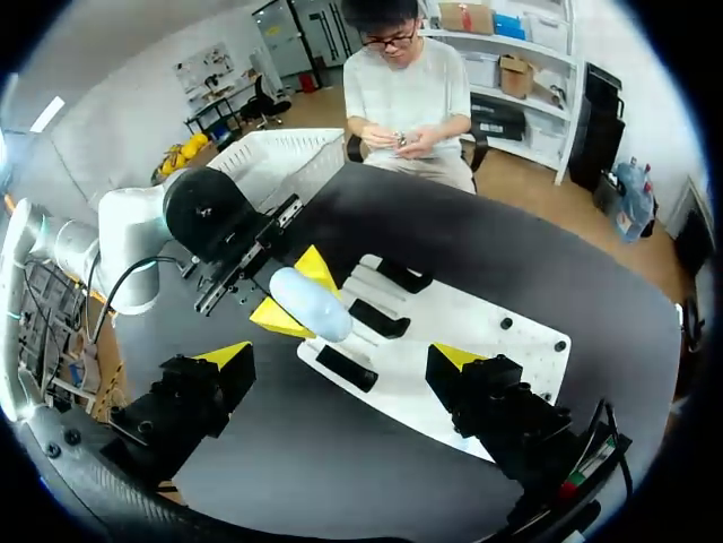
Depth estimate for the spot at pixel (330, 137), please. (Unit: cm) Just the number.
43.7

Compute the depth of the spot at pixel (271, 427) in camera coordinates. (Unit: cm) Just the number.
22.0

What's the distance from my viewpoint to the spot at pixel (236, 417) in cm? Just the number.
23.2

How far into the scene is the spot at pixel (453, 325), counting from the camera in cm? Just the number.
23.7

